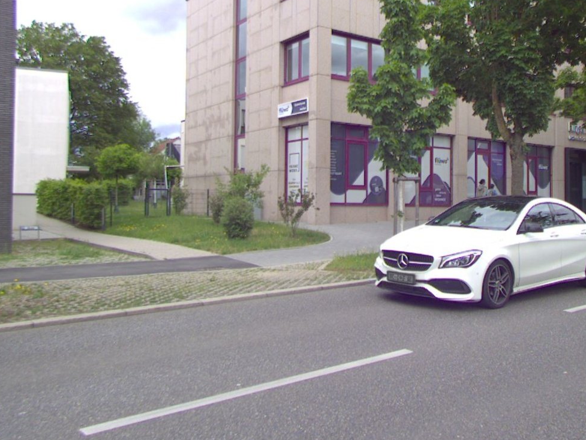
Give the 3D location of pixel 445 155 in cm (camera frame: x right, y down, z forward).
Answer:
(658, -269, 2528)

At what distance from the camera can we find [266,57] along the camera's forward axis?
24.1m

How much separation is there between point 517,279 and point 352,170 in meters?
15.0

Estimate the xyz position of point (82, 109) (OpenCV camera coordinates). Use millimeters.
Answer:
(-18720, -9524, 53547)

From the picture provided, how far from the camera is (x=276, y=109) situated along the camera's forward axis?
77.0 ft

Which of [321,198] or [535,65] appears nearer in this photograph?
[535,65]

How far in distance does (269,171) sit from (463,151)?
8.48m

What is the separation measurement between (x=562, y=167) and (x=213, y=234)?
1975cm

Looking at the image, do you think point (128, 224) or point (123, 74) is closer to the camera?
point (128, 224)

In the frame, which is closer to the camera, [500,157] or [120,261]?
[120,261]

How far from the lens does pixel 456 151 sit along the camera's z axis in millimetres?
25387

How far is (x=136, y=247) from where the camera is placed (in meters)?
15.9

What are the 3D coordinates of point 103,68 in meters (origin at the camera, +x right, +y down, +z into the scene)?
(-17.52, -13.53, 55.32)

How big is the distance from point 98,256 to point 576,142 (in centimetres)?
2529

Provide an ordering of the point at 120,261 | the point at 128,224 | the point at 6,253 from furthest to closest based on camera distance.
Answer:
1. the point at 128,224
2. the point at 6,253
3. the point at 120,261

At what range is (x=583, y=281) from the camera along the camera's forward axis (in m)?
9.61

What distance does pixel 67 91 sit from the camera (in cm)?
4546

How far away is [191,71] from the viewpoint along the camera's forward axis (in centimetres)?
3059

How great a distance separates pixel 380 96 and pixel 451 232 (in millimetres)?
5171

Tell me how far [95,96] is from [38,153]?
15354 mm

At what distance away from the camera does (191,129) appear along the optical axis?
1207 inches

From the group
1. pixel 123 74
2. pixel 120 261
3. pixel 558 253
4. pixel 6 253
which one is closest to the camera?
pixel 558 253

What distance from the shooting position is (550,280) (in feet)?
27.6
